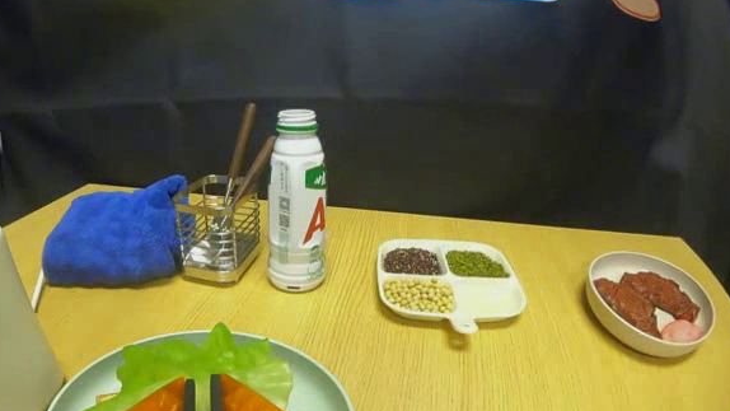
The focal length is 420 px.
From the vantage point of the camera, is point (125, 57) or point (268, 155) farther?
point (125, 57)

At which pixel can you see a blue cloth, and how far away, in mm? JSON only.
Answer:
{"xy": [116, 237], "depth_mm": 403}

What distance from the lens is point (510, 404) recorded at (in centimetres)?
28.8

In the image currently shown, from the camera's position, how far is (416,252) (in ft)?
1.677

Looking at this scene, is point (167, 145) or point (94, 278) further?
point (167, 145)

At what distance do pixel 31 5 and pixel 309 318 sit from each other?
88.7 cm

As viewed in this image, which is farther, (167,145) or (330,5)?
(167,145)

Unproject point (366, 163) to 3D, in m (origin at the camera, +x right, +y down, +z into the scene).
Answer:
(0.005, -0.073, 0.644)

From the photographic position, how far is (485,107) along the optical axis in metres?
0.591

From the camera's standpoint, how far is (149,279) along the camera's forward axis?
40.8 cm

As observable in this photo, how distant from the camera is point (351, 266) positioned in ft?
1.621

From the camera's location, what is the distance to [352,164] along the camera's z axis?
648 millimetres

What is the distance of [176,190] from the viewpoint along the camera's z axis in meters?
0.479

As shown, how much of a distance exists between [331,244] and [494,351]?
0.273 metres

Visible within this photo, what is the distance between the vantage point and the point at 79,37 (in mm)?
598

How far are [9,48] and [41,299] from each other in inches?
28.54

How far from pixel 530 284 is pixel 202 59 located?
1.998 ft

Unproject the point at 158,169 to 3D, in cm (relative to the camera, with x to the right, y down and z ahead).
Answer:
(-37.3, -7.9, 69.1)

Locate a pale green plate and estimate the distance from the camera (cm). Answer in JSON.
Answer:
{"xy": [328, 405], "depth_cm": 26.3}
